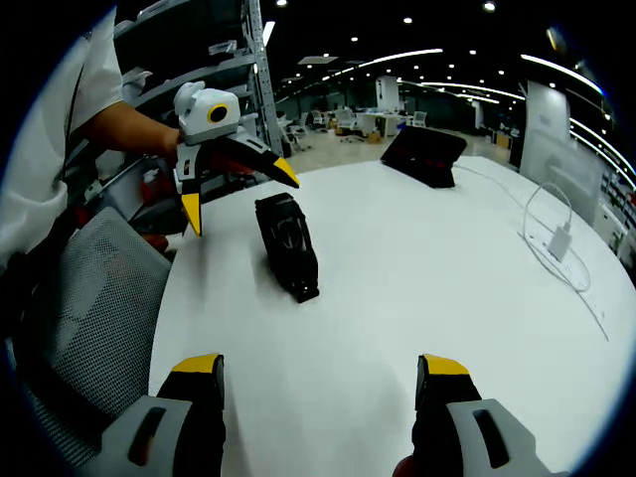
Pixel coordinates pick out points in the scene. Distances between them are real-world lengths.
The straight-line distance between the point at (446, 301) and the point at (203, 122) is 339 mm.
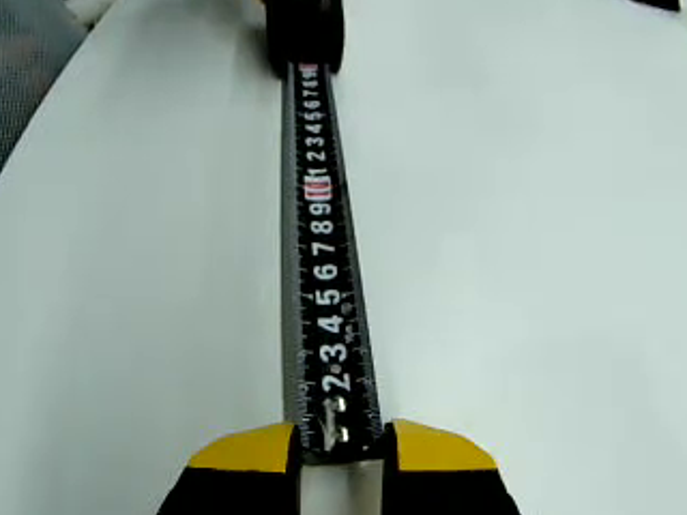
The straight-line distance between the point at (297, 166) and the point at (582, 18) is 285 mm.
